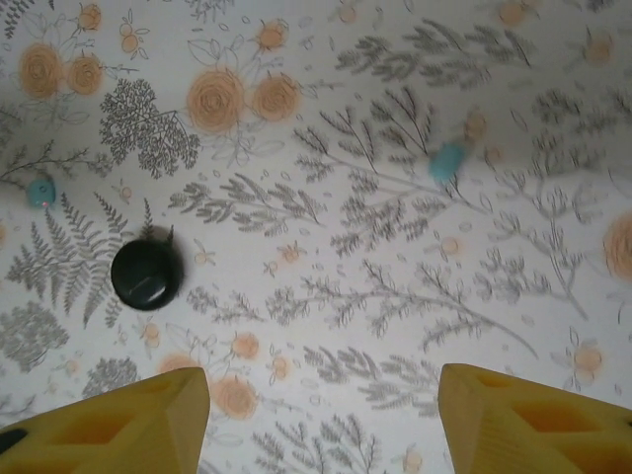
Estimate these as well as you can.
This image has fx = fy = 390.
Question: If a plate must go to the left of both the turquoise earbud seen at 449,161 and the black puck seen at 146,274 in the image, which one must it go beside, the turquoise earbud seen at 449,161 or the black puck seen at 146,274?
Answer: the black puck

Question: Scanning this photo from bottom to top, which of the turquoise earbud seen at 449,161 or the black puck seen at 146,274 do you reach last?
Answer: the turquoise earbud

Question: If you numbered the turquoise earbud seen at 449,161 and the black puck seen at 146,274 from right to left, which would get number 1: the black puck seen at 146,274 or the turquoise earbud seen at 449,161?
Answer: the turquoise earbud

